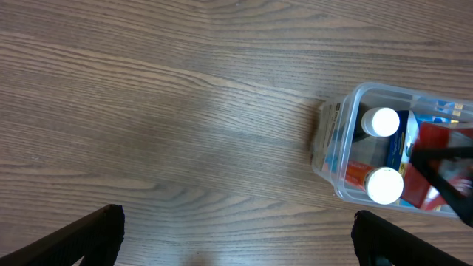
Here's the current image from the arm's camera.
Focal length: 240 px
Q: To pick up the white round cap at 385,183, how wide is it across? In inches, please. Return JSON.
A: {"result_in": 1.4}
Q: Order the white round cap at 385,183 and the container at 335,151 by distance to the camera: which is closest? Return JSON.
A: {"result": "white round cap"}
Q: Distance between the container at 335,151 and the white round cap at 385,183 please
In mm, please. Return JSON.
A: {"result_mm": 61}
